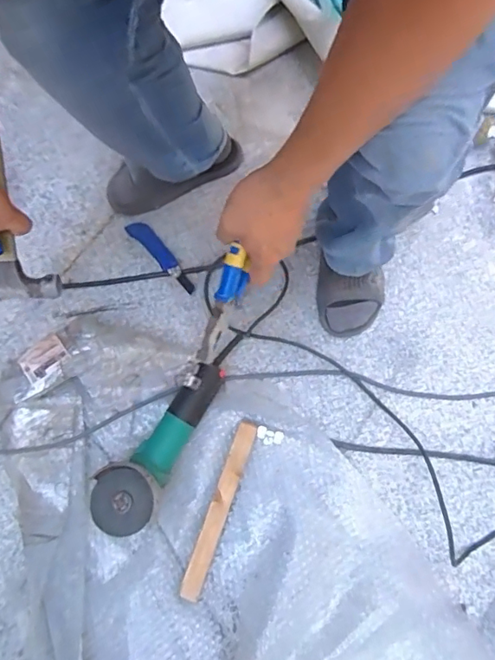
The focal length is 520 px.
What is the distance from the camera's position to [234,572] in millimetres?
816

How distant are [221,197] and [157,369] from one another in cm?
36.4

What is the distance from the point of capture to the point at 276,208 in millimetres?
476

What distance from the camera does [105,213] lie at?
101.0 cm

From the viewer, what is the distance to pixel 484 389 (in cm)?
88.8

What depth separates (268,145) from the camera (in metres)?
1.026

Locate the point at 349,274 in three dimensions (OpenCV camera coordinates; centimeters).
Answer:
(16.8, -9.2, 85.2)

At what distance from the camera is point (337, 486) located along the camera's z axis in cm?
83.8

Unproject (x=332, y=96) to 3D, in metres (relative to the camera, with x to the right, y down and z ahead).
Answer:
(0.064, -0.175, 0.386)

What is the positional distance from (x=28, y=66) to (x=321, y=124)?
39.8 cm

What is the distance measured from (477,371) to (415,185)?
21.09 inches

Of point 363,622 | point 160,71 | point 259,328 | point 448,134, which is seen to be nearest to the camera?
point 448,134

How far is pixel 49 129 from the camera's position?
3.521ft

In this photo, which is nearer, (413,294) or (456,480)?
(456,480)

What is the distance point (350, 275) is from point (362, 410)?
23.0 centimetres

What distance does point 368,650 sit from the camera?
77.3cm

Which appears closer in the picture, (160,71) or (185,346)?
(160,71)

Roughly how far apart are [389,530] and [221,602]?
28.9 cm

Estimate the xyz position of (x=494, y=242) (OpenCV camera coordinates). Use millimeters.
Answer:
(459, -162, 958)

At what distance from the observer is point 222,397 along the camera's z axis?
887 mm

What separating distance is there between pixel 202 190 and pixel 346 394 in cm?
47.6

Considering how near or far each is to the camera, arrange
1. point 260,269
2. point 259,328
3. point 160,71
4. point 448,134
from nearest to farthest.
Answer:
point 448,134
point 260,269
point 160,71
point 259,328
